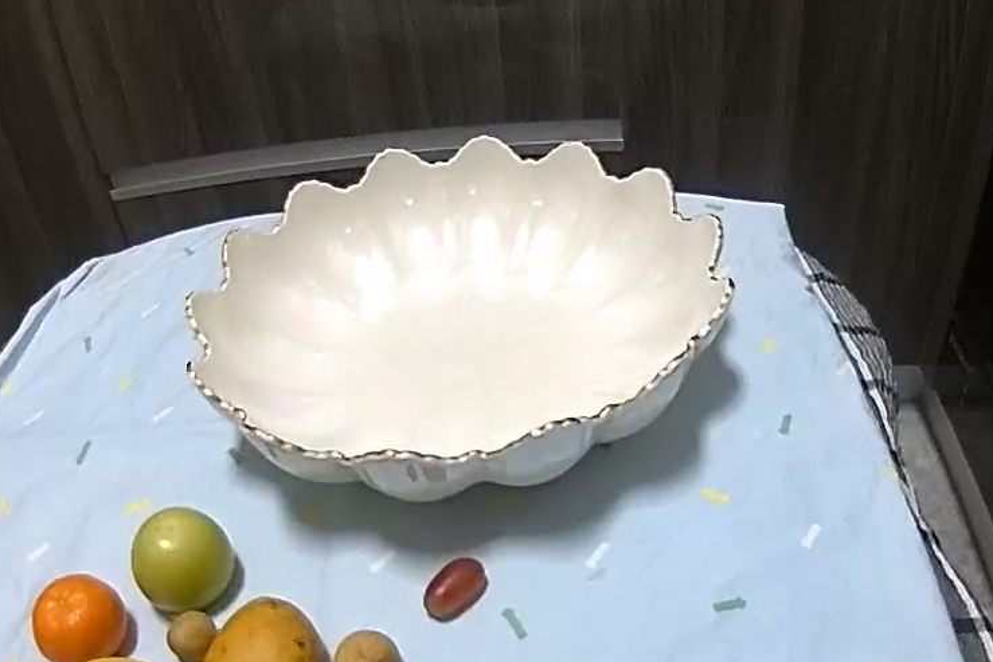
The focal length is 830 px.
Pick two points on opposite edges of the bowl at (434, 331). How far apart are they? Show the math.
Real size ≈ 27.3 cm
Edges: (195, 359), (725, 275)
Size in pixels = √((725 − 195)² + (359 − 275)²) = 537 px
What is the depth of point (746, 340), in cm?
45.3
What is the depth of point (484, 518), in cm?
38.2
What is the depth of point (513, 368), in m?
0.451
